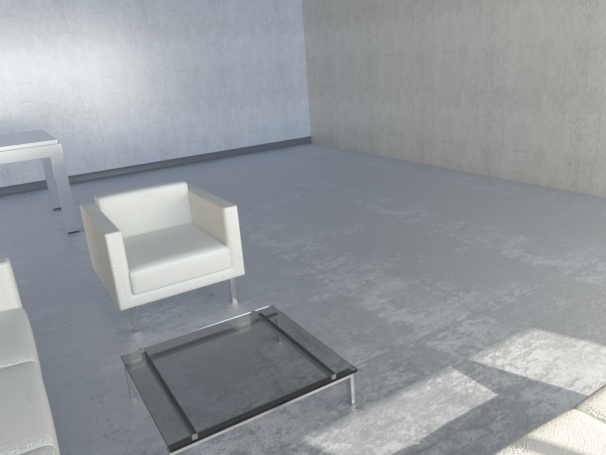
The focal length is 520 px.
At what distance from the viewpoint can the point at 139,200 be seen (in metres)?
3.33

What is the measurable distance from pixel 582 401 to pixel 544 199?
354 centimetres

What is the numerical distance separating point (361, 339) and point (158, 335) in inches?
43.5

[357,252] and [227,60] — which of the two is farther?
[227,60]

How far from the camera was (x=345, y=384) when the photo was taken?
2.32 metres

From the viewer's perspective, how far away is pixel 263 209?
511 centimetres

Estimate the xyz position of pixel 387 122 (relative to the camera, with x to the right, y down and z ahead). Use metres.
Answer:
(1.12, -1.39, 6.95)

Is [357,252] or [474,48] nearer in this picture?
[357,252]

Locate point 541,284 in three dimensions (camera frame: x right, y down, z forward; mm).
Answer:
(1417, 339, 3114)

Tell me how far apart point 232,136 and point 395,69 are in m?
2.69

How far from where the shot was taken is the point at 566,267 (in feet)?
10.9

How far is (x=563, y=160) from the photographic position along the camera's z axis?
16.1 ft

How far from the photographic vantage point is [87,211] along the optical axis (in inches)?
125

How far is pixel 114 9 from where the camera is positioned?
673 cm

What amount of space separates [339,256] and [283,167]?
3.39 metres

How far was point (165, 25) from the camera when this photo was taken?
23.3ft

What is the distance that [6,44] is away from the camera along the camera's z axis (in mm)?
6220

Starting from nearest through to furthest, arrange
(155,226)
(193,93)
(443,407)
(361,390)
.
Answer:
(443,407), (361,390), (155,226), (193,93)

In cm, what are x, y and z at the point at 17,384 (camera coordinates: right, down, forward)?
(-100, 55, 184)

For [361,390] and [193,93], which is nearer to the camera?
[361,390]

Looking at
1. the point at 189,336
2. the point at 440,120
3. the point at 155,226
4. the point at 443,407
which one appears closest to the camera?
the point at 443,407

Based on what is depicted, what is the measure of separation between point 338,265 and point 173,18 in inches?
200

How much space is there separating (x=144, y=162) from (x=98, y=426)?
18.5 ft
